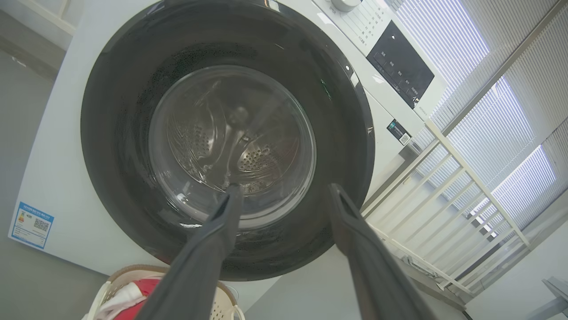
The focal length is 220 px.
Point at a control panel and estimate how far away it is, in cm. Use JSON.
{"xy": [401, 66], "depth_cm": 42.4}
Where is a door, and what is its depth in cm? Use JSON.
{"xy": [116, 134], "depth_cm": 36.3}
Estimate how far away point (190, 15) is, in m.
0.31
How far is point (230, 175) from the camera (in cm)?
48.7
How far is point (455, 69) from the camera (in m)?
1.44
